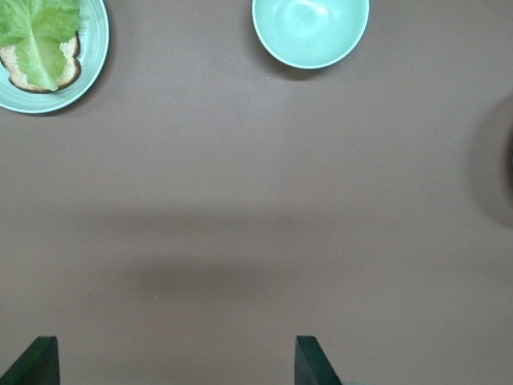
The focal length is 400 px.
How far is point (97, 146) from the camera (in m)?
0.54
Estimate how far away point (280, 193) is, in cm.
54.0
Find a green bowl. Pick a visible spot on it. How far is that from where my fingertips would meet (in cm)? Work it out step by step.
Where the fingertips would meet: at (177, 345), depth ≈ 16.4 cm
Green bowl: at (310, 0), depth ≈ 49.3 cm
Ahead = object depth - fingertip depth = 49.3 - 16.4 = 32.9 cm
Right of the fingertips ≈ 14.4 cm
Down from the fingertips ≈ -30.1 cm
Total distance = √(ahead² + right² + down²) = √(32.9² + 14.4² + (-30.1)²) = 46.9 cm
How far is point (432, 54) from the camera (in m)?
0.51
